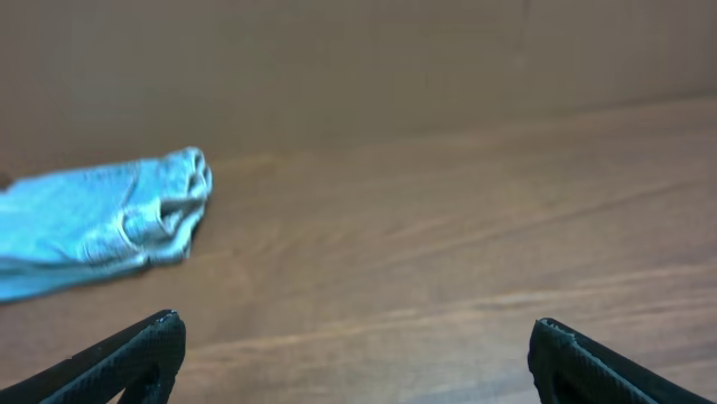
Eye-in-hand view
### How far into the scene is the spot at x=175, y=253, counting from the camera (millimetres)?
369 mm

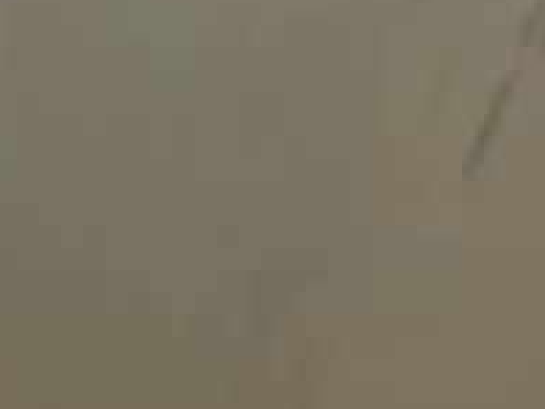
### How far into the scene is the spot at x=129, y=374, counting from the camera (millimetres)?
666 mm

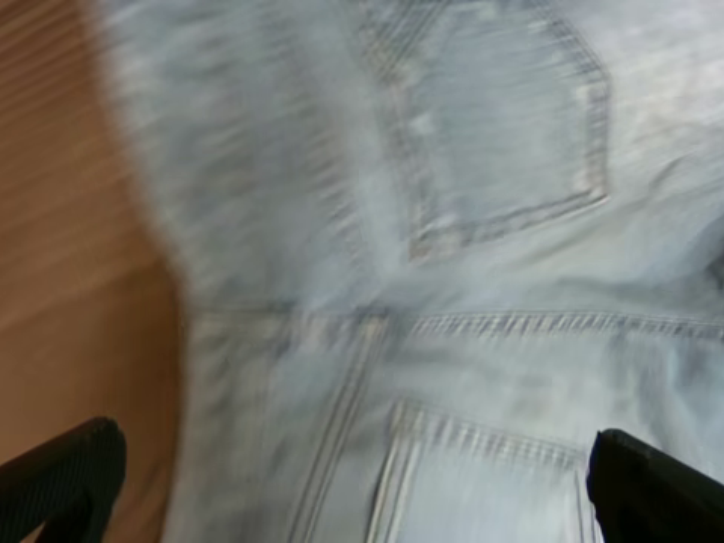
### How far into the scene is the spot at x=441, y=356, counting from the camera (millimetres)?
255 mm

